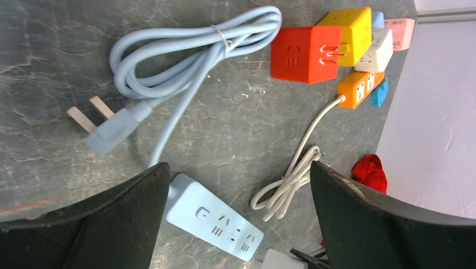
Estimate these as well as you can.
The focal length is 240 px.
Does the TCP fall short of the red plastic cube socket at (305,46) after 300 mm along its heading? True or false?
false
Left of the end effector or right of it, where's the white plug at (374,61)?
right
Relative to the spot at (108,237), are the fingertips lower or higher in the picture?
higher
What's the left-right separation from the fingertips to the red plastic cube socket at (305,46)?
right by 7.0 cm
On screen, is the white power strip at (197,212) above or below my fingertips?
below
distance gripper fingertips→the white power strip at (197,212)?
~11.2 cm
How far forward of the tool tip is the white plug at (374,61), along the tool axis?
~29.3 cm
